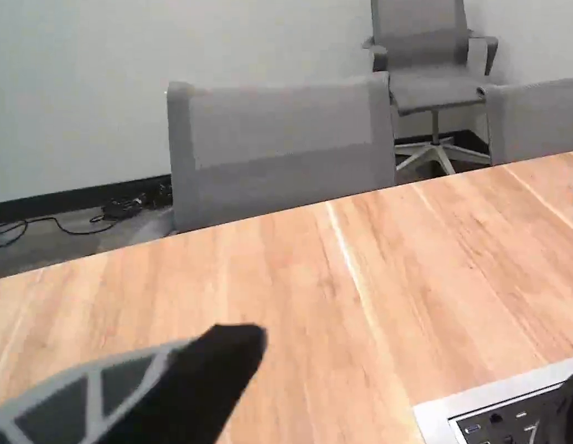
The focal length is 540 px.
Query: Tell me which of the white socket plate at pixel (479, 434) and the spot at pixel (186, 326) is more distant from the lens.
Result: I think the spot at pixel (186, 326).
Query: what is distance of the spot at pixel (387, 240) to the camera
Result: It's 32.7 inches away.
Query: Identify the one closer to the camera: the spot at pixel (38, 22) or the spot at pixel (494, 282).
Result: I'd say the spot at pixel (494, 282).
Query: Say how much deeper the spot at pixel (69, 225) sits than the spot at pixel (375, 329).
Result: Just about 82.4 inches.
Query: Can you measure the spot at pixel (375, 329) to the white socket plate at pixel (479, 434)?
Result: That's roughly 7.7 inches.
